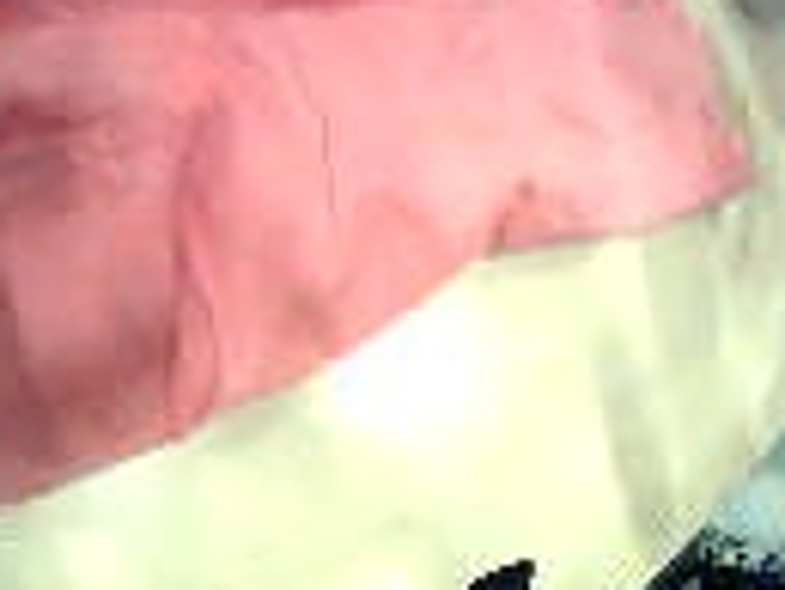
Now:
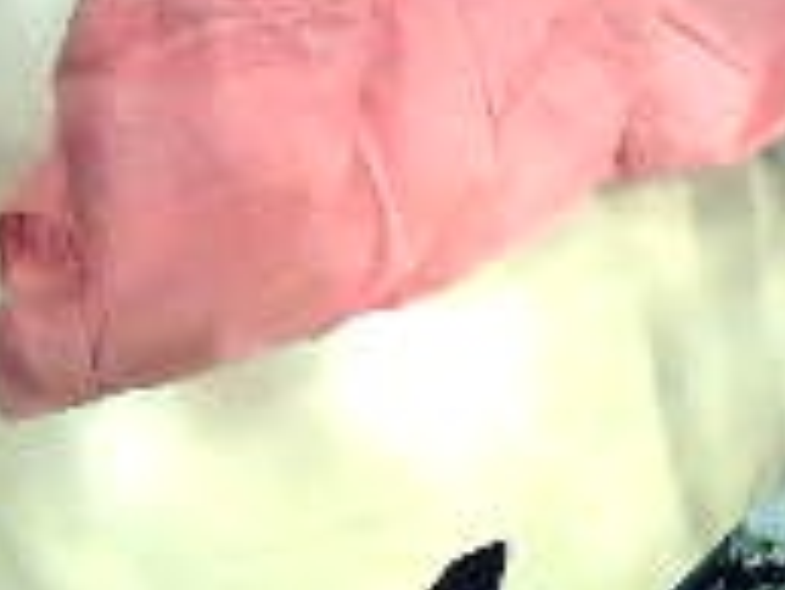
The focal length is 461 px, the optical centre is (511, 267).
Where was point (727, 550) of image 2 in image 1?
[696, 549]
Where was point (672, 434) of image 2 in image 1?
[622, 453]
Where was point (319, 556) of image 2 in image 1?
[284, 589]
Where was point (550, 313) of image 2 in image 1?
[486, 355]
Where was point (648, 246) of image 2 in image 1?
[586, 278]
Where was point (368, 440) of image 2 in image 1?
[318, 487]
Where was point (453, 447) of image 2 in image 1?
[399, 486]
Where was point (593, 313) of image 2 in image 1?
[531, 349]
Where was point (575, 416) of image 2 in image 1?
[518, 447]
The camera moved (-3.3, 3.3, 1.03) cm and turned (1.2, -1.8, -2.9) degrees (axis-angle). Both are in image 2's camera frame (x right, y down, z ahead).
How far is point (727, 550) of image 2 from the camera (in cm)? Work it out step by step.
In image 1: (696, 549)
Lens distortion: too large to triangulate
Depth by eye ≈ 48.9 cm
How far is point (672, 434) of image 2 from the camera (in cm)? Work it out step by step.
In image 1: (622, 453)
Lens distortion: too large to triangulate
Depth by eye ≈ 34.7 cm
